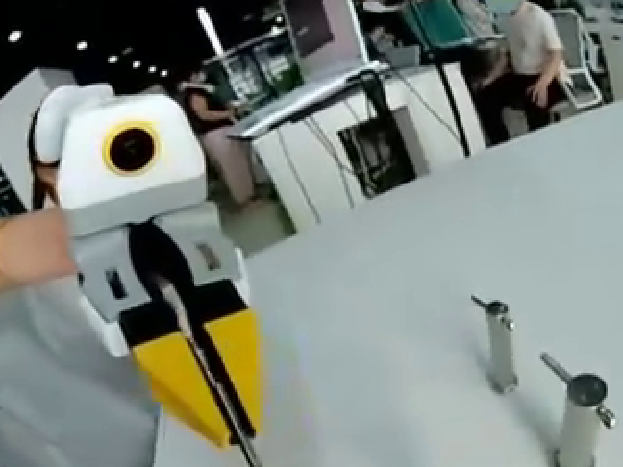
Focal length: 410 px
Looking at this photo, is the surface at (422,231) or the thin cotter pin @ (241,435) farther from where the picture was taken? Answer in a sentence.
The surface at (422,231), it's more distant.

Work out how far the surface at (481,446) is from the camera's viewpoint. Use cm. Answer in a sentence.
It's 19.8 cm away.

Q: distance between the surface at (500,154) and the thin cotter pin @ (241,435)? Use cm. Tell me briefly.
Roughly 60.6 cm.

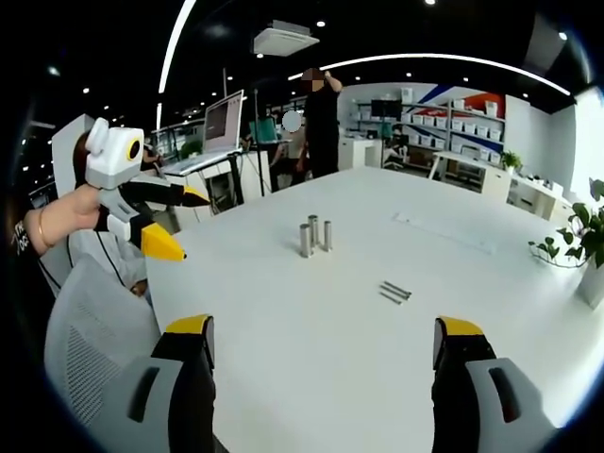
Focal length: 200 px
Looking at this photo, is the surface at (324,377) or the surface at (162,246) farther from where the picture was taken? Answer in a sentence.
The surface at (324,377), it's more distant.

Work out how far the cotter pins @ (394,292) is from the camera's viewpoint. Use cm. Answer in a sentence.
It's 29.4 cm away.

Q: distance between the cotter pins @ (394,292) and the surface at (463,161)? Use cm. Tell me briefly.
Roughly 299.6 cm.

